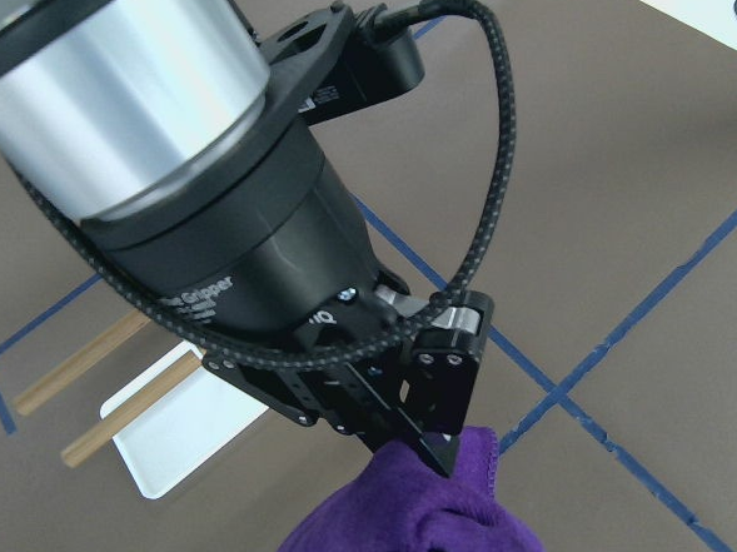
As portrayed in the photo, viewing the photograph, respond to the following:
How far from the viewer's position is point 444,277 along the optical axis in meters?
0.54

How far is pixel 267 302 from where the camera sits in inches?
6.61

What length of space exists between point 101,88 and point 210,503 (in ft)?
1.43

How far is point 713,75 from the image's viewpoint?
23.12 inches

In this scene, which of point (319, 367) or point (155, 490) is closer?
point (319, 367)

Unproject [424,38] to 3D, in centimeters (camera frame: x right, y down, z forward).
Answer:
(6.7, -28.2, 68.2)

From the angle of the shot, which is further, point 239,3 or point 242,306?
point 239,3

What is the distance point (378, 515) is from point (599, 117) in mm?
519

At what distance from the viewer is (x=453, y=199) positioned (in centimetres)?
57.8

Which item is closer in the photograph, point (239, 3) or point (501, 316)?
point (501, 316)

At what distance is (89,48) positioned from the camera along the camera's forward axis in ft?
0.41

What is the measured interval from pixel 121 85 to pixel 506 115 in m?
0.11

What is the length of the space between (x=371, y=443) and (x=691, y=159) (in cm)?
48.3

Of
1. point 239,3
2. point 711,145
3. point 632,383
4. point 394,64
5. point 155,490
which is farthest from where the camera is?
point 239,3

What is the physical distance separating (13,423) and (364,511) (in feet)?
1.62

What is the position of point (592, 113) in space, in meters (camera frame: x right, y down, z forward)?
(0.230, -0.167, 0.593)

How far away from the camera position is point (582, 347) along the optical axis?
492 millimetres

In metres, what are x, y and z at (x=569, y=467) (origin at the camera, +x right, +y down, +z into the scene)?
(0.157, 0.149, 0.452)

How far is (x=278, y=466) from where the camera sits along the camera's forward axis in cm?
49.3

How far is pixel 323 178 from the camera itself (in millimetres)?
169

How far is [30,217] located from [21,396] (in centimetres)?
32.9

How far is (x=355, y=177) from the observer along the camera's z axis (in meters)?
0.61

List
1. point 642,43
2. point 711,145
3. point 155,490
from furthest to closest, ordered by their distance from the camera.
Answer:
point 642,43 > point 711,145 > point 155,490
